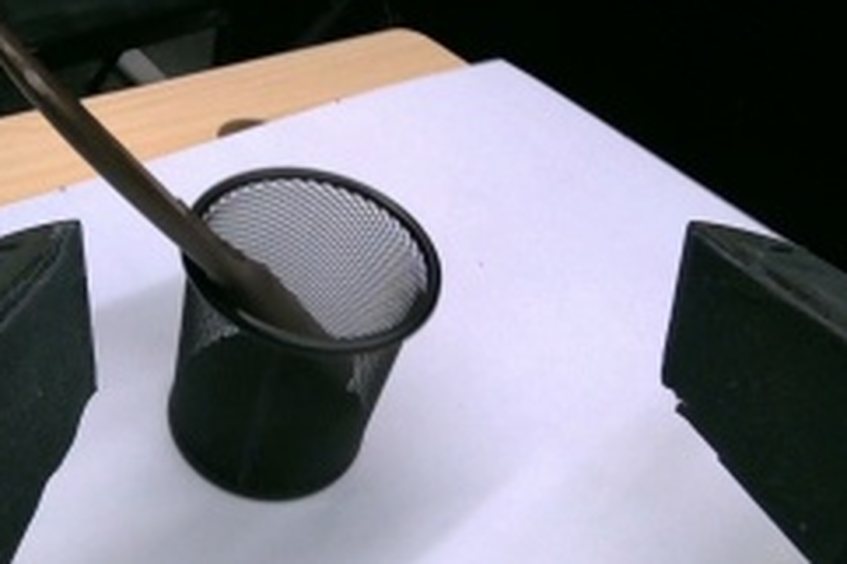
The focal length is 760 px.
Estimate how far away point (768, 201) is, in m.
1.14
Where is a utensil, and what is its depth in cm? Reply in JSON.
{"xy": [246, 282], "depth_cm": 23.2}
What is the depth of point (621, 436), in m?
0.36
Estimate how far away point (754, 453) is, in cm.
8.7
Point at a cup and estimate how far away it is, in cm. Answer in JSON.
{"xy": [274, 397], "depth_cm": 25.2}
